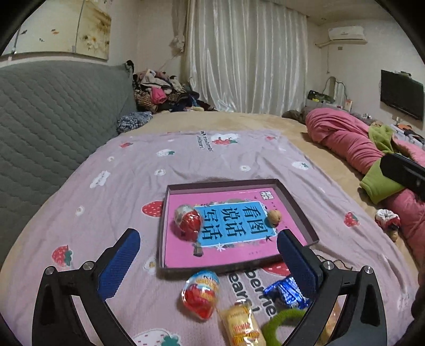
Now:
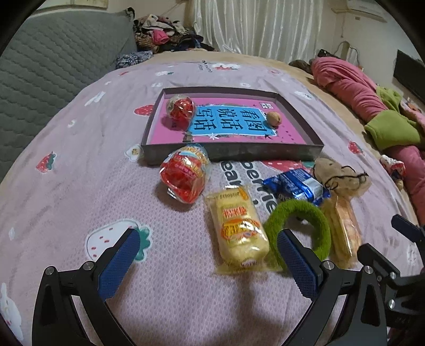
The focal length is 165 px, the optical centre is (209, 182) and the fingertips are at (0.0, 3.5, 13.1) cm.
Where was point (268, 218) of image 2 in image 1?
[267, 321]
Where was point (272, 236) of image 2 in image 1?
[269, 339]
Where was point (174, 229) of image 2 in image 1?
[197, 336]
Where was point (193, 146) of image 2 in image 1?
[206, 276]
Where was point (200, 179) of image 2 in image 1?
[214, 303]
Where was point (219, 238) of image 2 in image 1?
[231, 343]
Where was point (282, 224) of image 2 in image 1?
[277, 327]
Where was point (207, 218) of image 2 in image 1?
[221, 326]
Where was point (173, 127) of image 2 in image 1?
[183, 236]
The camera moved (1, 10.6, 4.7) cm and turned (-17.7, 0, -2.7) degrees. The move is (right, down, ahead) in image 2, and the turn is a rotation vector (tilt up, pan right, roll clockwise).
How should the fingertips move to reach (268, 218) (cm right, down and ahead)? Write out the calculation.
Same point in image 1: (267, 321)
Lens distortion: too large to triangulate
Estimated depth ≈ 15.1 cm
Right of the camera ≈ 5.8 cm
Down from the camera ≈ 3.5 cm
Offset = (right, down, depth) - fingertips = (5.8, 3.5, 15.1) - (0.0, 3.5, 13.1) = (5.8, 0.0, 2.0) cm
Would the fingertips close on that exact spot? no
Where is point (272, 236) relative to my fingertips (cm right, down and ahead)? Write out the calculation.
Same point in image 1: (269, 339)
Lens distortion: too large to triangulate
Estimated depth ≈ 13.8 cm
Right of the camera ≈ 5.8 cm
Down from the camera ≈ 5.0 cm
Offset = (right, down, depth) - fingertips = (5.8, 5.0, 13.8) - (0.0, 3.5, 13.1) = (5.8, 1.5, 0.7) cm
Would the fingertips close on that exact spot? no
